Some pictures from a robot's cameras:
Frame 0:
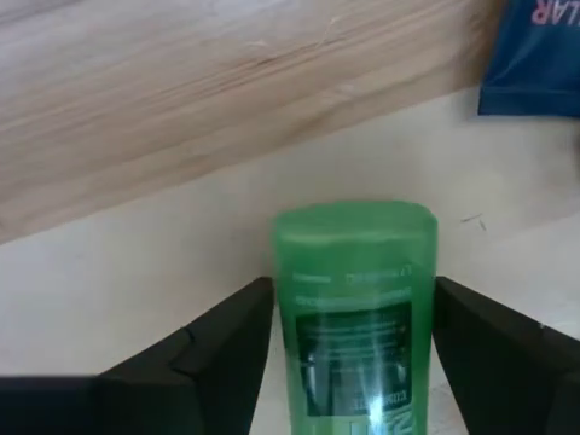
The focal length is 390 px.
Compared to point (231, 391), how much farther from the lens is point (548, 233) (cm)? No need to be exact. about 3 cm
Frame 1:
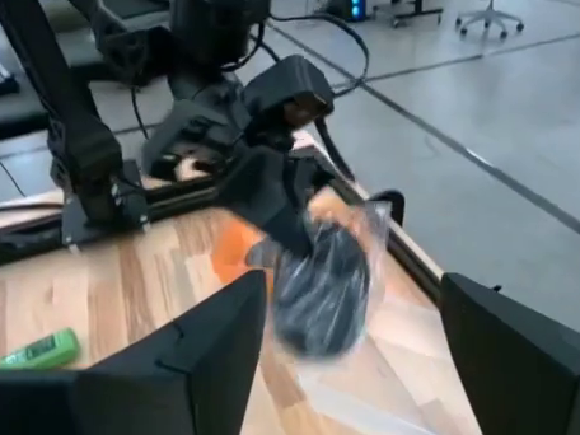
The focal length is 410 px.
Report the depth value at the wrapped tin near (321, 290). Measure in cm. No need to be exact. about 29 cm
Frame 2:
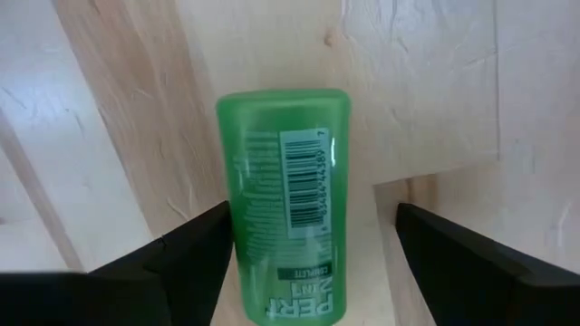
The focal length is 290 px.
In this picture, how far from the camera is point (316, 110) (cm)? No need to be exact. about 8 cm
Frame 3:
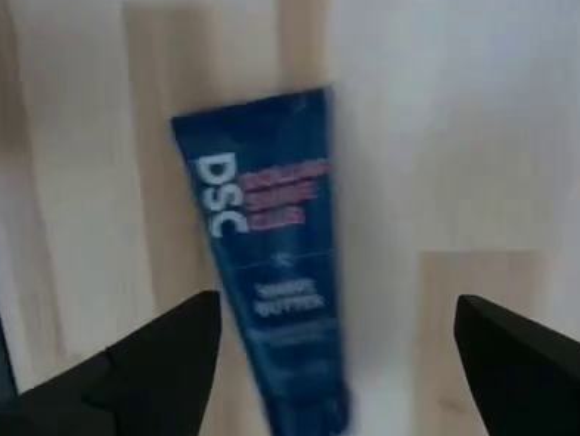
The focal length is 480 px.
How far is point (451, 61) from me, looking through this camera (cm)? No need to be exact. about 14 cm
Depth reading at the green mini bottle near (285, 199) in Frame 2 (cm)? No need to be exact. about 8 cm
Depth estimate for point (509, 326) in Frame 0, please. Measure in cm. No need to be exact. about 7 cm
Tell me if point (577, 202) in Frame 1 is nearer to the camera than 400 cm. yes
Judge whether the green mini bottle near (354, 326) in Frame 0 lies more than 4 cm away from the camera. yes
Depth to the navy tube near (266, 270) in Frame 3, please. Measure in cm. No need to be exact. about 13 cm
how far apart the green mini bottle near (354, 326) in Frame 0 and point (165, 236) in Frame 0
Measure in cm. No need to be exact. about 5 cm
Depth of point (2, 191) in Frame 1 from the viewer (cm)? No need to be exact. about 240 cm
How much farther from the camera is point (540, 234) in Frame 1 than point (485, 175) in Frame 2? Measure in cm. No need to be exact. 177 cm
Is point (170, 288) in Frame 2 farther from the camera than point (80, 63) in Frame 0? no
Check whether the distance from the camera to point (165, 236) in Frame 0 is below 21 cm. yes
